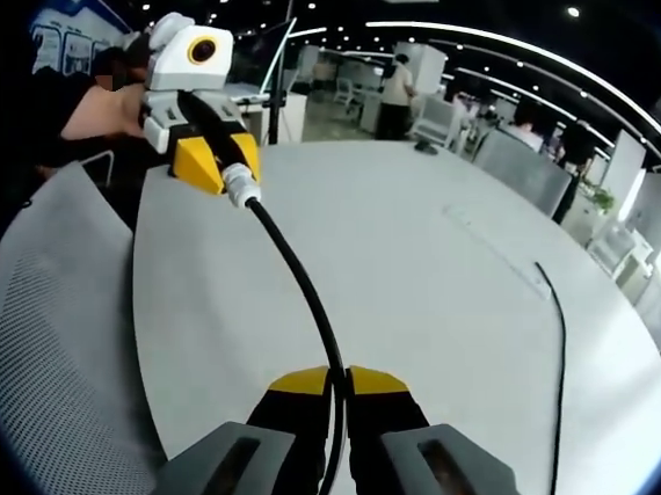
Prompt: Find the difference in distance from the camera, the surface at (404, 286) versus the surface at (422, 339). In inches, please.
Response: 2.3

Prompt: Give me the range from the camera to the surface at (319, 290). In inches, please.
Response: 11.2

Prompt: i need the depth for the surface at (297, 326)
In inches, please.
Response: 9.5

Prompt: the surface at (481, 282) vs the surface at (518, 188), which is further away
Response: surface at (518, 188)

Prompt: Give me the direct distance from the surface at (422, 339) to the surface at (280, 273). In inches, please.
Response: 7.3

